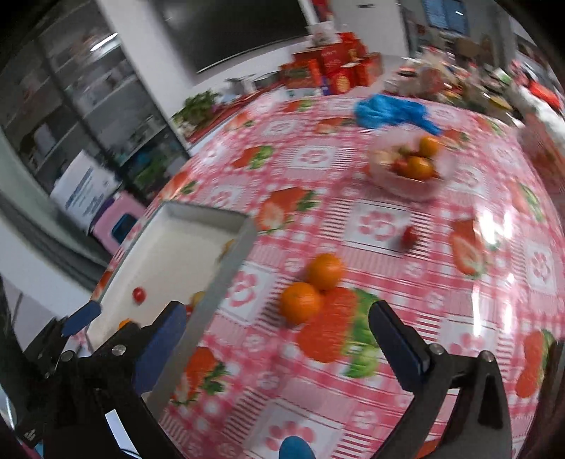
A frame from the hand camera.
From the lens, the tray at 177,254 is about 311 millimeters away.
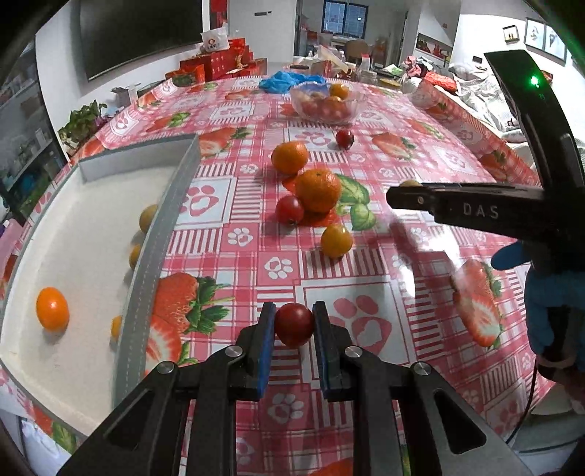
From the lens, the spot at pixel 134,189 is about 205 millimeters away.
